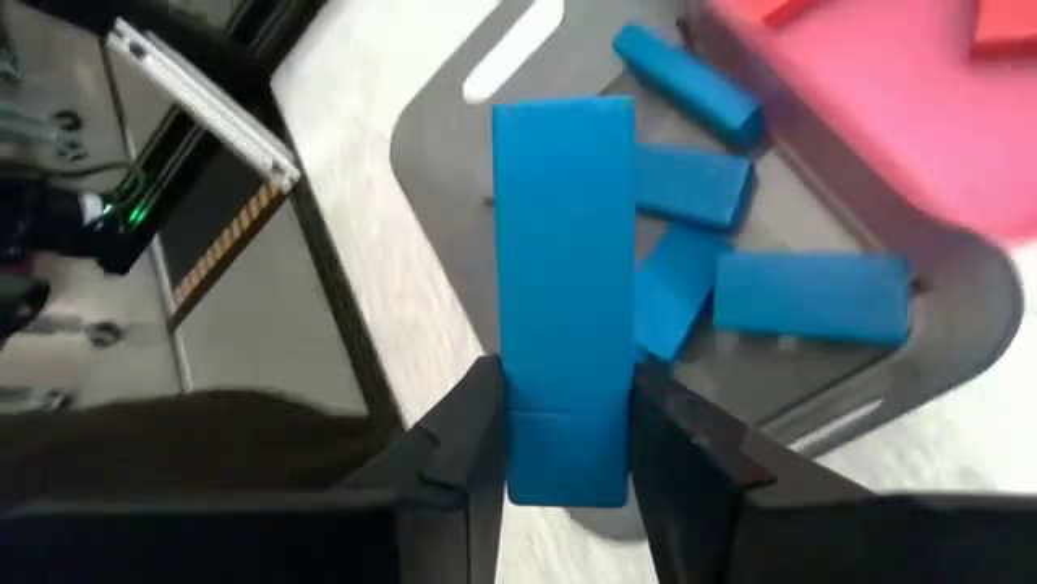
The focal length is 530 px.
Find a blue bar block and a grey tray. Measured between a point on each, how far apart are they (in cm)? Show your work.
Blue bar block: pixel (692, 184), depth ≈ 22.0 cm
Grey tray: pixel (815, 390), depth ≈ 20.9 cm
Gap across the image ≈ 9.6 cm
Depth gap = 22.0 - 20.9 = 1.1 cm
Distance = √(gap across the image² + depth gap²) = √(9.6² + 1.1²) = 9.7 cm
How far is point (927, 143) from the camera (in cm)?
19.6
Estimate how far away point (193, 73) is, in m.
0.37
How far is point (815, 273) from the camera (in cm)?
18.4
